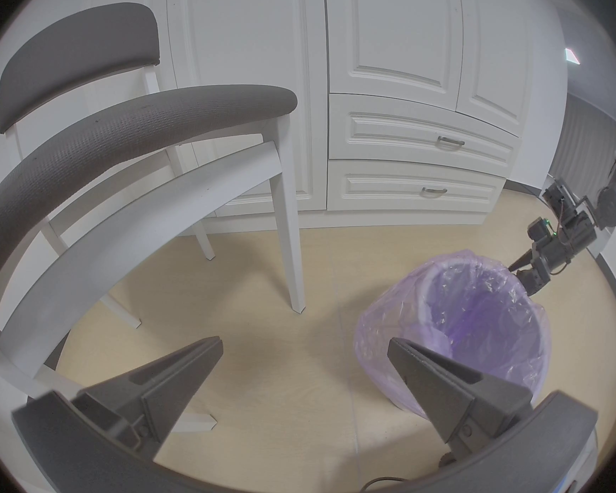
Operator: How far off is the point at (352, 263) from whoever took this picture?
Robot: Roughly 56.3 cm.
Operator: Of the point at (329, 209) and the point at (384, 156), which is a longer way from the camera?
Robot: The point at (329, 209) is the farther one.
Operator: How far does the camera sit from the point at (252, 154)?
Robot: 16.5 cm, roughly.
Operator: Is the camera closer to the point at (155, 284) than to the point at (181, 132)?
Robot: No
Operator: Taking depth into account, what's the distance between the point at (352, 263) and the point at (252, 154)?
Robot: Looks like 46.4 cm.
